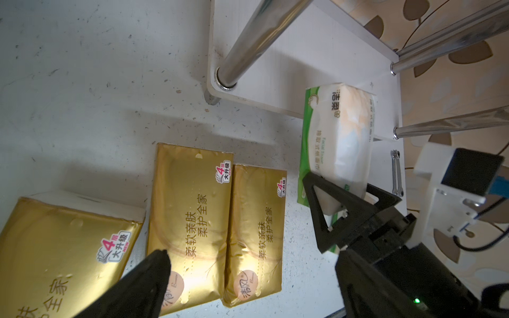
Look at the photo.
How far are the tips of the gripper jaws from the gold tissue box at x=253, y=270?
13.7 centimeters
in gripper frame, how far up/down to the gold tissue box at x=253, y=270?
down: 11.8 centimeters
